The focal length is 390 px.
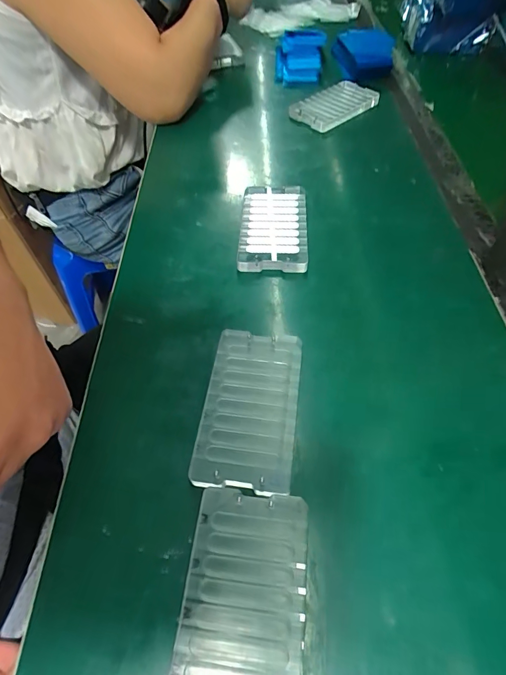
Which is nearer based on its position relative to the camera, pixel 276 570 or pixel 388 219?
pixel 276 570

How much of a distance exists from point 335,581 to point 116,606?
12.7 centimetres

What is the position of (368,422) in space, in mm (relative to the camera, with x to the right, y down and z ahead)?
(86, 63, 286)

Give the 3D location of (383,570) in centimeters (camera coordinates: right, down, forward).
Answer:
(7.7, 13.9, 22.9)

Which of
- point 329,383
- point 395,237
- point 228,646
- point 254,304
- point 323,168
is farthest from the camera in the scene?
point 323,168

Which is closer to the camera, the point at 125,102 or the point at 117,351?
the point at 117,351

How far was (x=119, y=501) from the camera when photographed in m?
0.256

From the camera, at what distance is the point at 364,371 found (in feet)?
1.022

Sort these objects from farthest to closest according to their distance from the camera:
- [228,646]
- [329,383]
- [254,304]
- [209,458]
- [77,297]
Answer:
[77,297]
[254,304]
[329,383]
[209,458]
[228,646]

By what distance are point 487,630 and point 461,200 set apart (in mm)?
390

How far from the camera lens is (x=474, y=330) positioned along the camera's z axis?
32.6cm

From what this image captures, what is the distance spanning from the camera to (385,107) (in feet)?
1.878

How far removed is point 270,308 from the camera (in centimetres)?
34.7

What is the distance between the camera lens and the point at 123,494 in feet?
0.848

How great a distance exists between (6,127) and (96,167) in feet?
0.464

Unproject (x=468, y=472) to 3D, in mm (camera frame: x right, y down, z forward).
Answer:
(145, 91, 259)

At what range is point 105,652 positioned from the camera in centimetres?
21.1

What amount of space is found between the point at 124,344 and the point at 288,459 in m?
0.167

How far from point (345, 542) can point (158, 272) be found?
27.9cm

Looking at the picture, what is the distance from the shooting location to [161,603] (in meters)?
0.222

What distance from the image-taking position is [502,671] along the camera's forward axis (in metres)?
0.202

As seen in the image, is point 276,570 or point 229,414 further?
point 229,414

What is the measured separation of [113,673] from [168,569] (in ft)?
0.175
